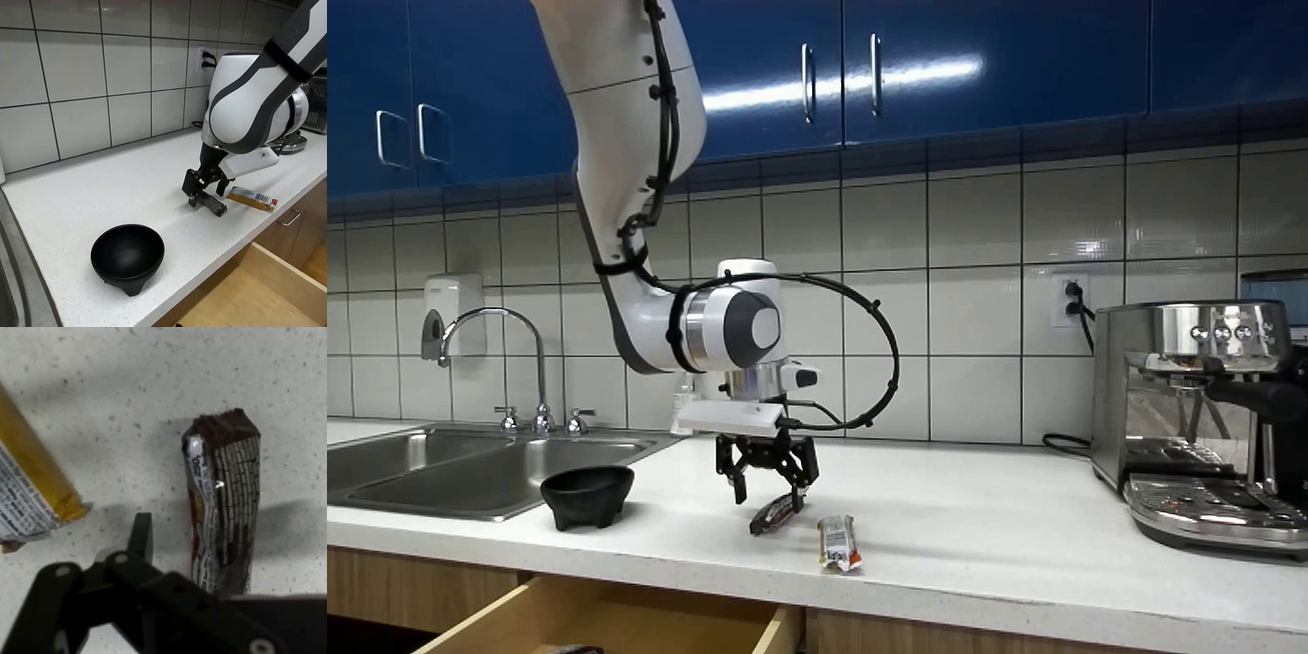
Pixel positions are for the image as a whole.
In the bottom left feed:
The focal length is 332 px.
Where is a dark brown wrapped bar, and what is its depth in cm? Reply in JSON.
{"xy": [224, 499], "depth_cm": 14.2}
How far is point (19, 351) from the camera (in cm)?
14.2
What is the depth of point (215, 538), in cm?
15.3
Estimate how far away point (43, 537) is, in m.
0.180
